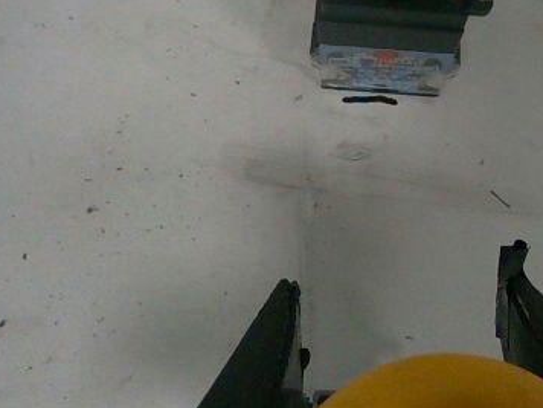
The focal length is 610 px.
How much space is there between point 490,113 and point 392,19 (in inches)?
1.85

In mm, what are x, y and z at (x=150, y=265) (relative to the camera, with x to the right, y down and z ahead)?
(-29, 15, 152)

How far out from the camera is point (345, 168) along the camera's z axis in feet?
0.505

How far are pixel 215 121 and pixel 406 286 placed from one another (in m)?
0.064

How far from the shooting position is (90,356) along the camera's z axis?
0.149 metres

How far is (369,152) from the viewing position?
0.506 feet

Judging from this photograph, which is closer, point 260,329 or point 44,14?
point 260,329

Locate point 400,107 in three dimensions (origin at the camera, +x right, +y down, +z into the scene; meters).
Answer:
(0.034, -0.025, 0.156)

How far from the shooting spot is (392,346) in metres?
0.142

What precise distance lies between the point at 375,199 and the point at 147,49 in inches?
2.93

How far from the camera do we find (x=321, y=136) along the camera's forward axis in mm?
157

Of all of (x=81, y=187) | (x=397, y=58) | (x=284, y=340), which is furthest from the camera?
(x=81, y=187)

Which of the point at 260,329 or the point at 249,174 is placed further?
the point at 249,174

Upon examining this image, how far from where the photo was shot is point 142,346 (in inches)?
5.83

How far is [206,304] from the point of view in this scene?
0.488ft

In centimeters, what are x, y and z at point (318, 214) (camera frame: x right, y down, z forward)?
(1.2, 0.3, 15.2)

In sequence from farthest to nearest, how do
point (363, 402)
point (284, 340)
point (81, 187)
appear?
1. point (81, 187)
2. point (284, 340)
3. point (363, 402)

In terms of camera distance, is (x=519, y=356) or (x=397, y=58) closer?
(x=519, y=356)

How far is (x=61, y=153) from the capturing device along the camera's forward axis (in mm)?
161

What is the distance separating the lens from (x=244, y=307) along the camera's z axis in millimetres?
148

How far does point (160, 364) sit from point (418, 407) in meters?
0.095

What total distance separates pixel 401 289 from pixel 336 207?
0.026 m
